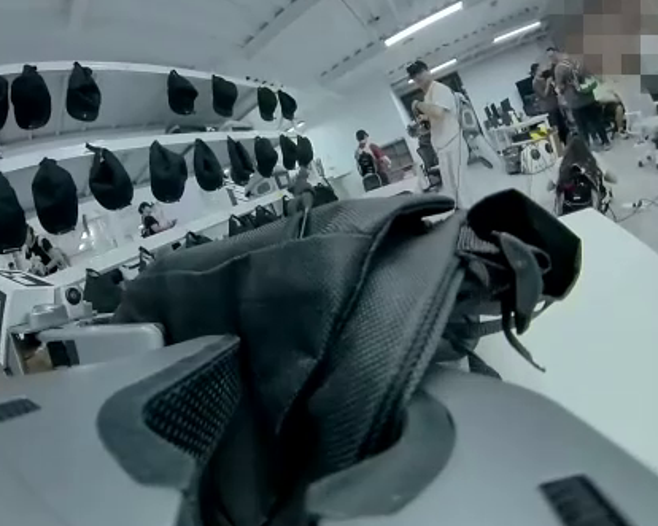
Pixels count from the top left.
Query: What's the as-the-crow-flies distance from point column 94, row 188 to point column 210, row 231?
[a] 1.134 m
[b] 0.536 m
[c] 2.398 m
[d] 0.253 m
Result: [b]
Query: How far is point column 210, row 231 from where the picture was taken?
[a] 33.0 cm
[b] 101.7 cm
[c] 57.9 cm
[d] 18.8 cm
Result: [b]
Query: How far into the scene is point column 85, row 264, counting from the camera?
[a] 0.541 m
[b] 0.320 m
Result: [a]
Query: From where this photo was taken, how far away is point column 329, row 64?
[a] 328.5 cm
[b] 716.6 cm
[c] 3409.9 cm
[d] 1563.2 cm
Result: [a]
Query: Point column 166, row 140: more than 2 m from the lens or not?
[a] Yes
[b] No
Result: [b]
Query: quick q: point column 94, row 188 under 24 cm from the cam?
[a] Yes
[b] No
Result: [b]
